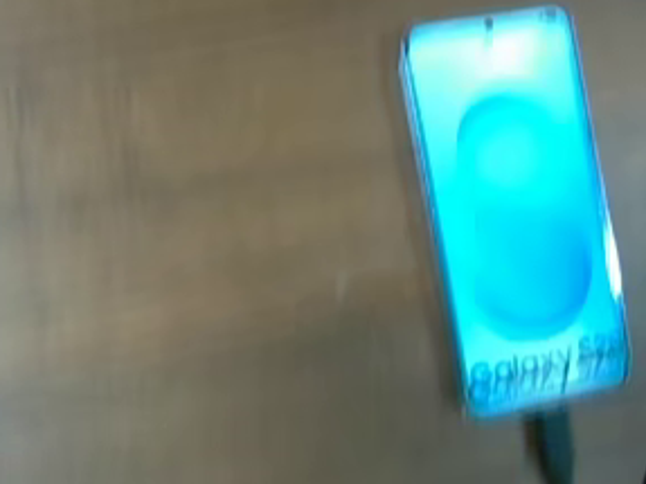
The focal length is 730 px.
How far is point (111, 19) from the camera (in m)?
0.26
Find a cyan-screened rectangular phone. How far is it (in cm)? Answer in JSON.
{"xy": [503, 133], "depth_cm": 27.8}
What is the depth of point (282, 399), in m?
0.27
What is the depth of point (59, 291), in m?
0.25
